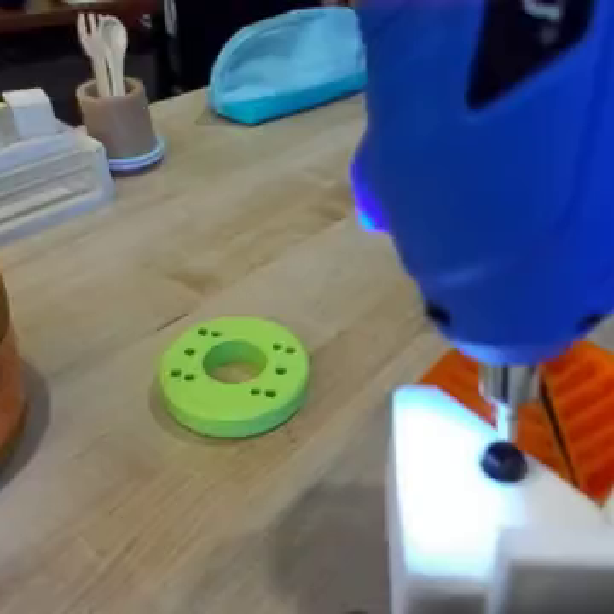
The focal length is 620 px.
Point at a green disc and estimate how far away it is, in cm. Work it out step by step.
Position in the image: (225, 408)
Edge pixels: (159, 377), (307, 377)
Size in pixels = 307 - 159 = 148 px
True size ≈ 8.5 cm
Distance = focal length * true size / size in pixels = 620 * 8.5 / 148 = 35.6 cm
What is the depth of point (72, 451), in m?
0.34
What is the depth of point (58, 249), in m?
0.48
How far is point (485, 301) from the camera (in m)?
0.13
